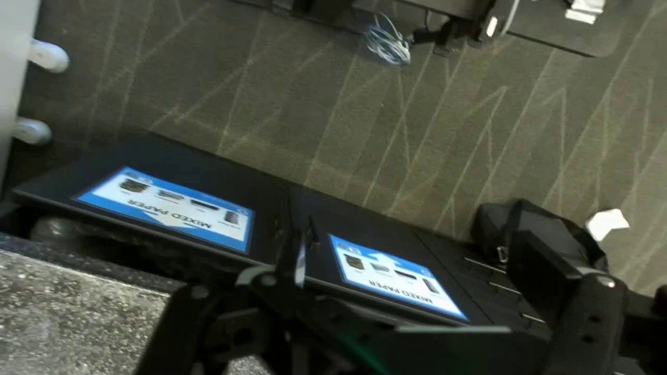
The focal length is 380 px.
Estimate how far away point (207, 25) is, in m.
1.15
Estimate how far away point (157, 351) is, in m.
0.08
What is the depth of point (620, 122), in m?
1.38
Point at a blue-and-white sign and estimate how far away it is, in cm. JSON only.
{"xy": [133, 194], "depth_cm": 71.8}
